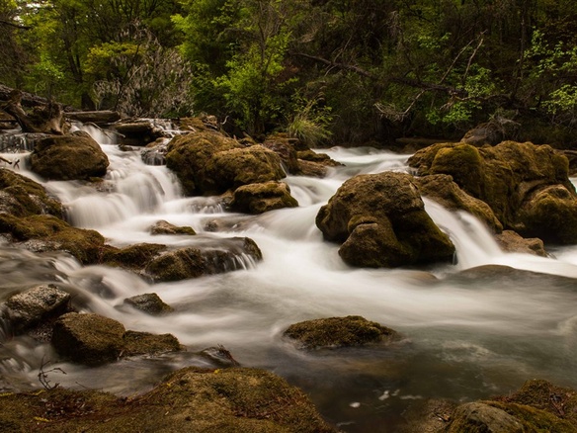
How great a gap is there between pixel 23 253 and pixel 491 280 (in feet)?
21.2

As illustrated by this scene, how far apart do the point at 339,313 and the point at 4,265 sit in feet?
12.9

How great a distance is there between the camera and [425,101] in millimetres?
17842

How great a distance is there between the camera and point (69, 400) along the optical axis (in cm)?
267

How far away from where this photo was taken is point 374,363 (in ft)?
11.8

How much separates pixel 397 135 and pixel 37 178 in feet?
49.6

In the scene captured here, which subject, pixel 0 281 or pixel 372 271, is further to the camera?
pixel 372 271

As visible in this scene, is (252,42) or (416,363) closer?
(416,363)

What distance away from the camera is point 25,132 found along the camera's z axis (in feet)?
38.7

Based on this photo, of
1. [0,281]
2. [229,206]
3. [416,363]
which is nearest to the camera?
[416,363]

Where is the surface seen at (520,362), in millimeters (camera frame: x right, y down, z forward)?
(2026, 1274, 3691)

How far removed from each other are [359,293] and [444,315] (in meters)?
1.27

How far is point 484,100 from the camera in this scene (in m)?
13.8

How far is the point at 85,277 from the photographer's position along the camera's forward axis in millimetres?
5398

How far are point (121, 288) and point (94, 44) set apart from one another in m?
21.9

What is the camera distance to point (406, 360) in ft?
12.2

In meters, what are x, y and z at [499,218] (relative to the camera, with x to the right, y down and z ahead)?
(4.61, 0.05, 9.25)

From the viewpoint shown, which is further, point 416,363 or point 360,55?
point 360,55

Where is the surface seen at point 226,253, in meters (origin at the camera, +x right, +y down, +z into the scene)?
(-0.94, 0.57, 6.69)

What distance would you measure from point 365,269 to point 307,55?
14.9 meters

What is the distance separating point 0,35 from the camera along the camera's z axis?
326 inches

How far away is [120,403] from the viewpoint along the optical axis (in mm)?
2652

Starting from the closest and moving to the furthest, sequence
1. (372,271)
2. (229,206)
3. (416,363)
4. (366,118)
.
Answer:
(416,363)
(372,271)
(229,206)
(366,118)
